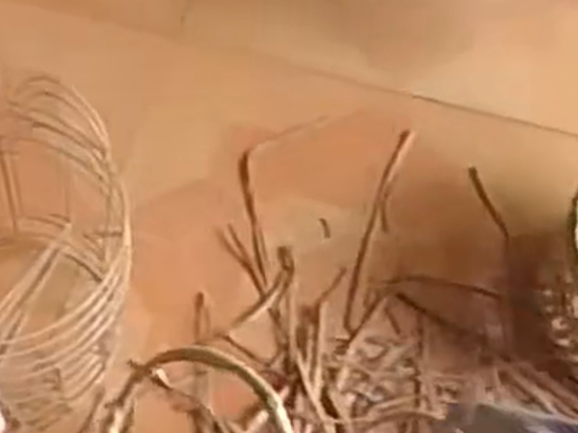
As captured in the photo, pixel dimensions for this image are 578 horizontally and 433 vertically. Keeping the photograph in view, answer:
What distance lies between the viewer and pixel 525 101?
55.36 inches

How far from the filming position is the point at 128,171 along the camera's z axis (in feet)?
3.898

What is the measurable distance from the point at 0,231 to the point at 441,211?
52.9 centimetres

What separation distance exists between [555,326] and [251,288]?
332mm

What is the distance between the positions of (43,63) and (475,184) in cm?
55.6

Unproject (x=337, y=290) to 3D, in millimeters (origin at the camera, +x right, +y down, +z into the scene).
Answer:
(53, 86, 1131)

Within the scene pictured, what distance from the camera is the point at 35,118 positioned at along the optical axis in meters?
0.917

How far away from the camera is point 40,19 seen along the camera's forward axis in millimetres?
1278

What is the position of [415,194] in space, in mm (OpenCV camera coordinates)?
(153, -24, 1250)

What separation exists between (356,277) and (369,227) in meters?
0.064

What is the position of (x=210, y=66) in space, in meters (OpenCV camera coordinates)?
(-0.102, -0.185, 1.253)

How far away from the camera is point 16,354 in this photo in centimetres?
104.5

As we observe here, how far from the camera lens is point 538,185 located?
1.152 meters

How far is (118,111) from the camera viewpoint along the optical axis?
1220 millimetres

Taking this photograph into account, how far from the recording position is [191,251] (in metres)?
1.143

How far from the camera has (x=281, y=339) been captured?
1085mm
